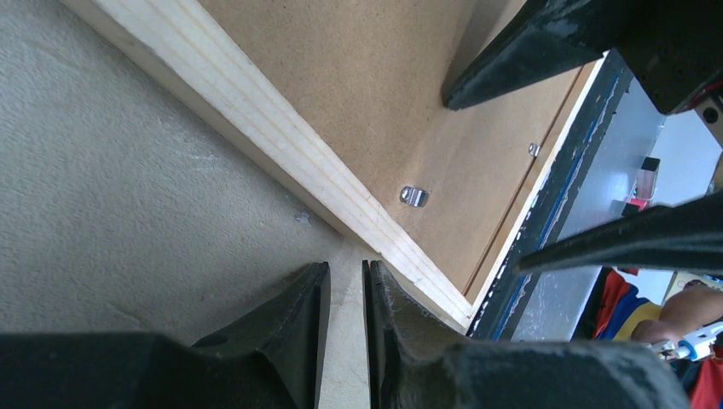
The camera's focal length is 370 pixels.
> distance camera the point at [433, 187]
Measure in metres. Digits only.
0.180
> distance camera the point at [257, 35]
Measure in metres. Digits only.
0.096
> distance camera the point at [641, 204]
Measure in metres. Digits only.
0.777
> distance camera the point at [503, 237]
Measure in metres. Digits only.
0.253
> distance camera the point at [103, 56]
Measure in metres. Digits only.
0.080
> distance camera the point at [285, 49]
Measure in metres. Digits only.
0.103
